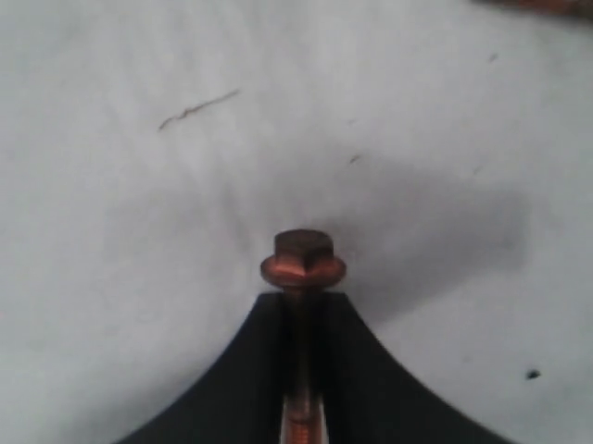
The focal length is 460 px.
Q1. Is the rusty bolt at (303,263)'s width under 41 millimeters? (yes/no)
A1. Yes

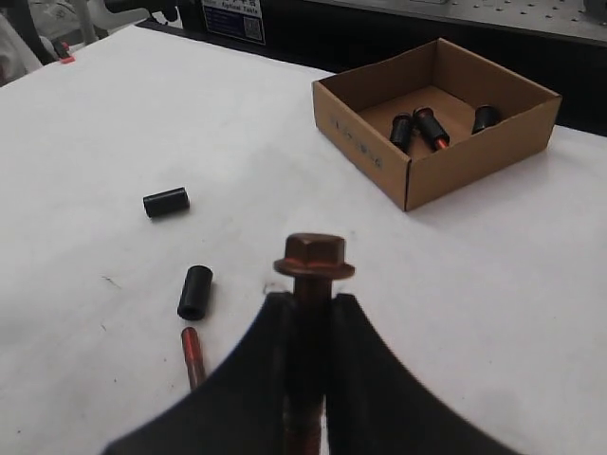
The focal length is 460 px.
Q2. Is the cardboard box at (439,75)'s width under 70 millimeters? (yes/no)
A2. No

